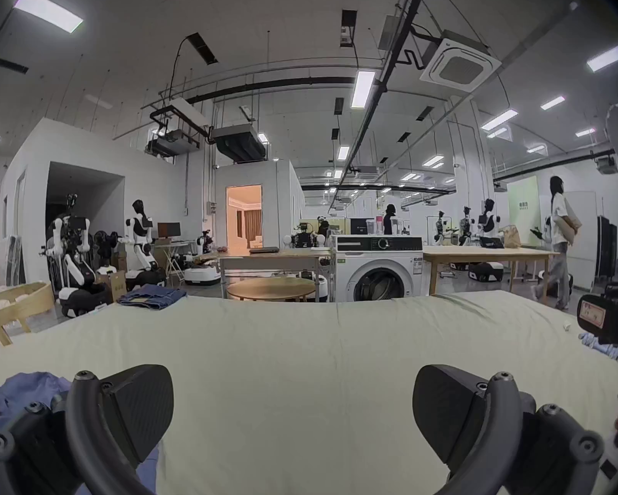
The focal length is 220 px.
What distance is the surface at [408, 381] from the camera at? Measure in metres. A rough figure will do.

0.4 m.

Depth of the surface at [258, 409] from the viewer? Measure in metres. A rough figure will do.

0.3 m.

Give the 3D distance separating the surface at [271, 186] and the surface at [471, 206]. Measure in metres. A rough figure will do.

6.0 m.

